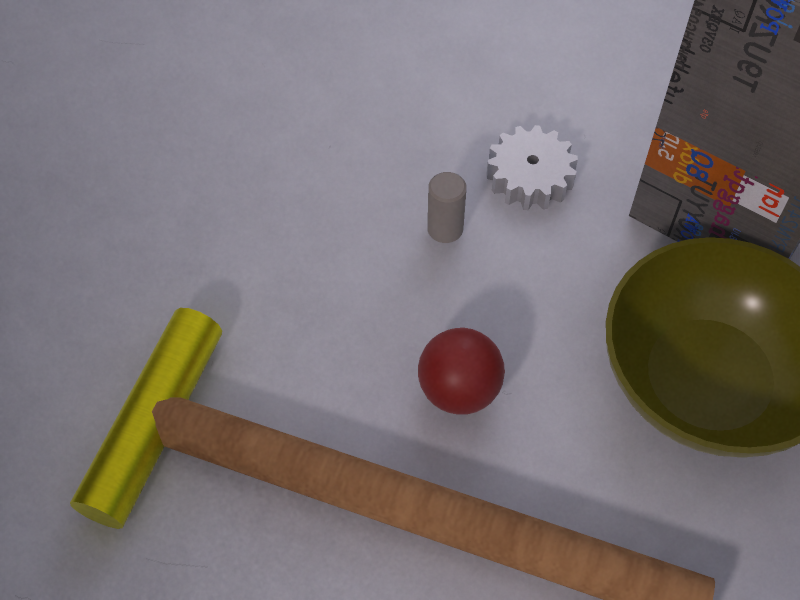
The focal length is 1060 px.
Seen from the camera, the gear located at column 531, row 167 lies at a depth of 59.5 cm.
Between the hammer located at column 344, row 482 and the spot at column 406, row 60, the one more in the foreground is the hammer located at column 344, row 482.
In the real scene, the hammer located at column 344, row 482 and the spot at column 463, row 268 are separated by 14.8 cm, point to point.
